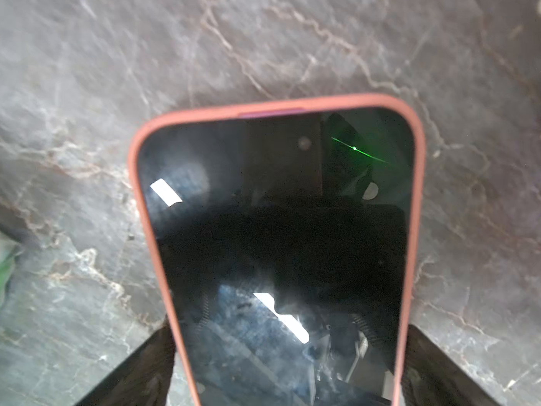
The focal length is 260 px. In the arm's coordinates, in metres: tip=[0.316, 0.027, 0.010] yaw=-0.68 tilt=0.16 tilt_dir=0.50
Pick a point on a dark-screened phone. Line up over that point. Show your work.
Dark-screened phone: at (276, 239)
Going straight down, the gripper lands at: (285, 345)
Offset right in the picture ~ -0.003 m
Offset up in the picture ~ 0.045 m
Picture right, in the arm's axes = (cos(yaw), sin(yaw)) = (cos(-0.68), sin(-0.68)) = (0.778, -0.629)
Picture up, in the arm's axes = (-sin(yaw), cos(yaw)) = (0.629, 0.778)
Move = offset right * picture right + offset up * picture up = -0.003 * (0.778, -0.629) + 0.045 * (0.629, 0.778) = (0.026, 0.037) m
Goal = tip + move = (0.316, 0.027) + (0.026, 0.037) = (0.342, 0.064) m
Length of the move = sqrt(0.026**2 + 0.037**2) = 0.045 m
Lined up already (within 0.02 m)? 0.045 >= 0.02, so no
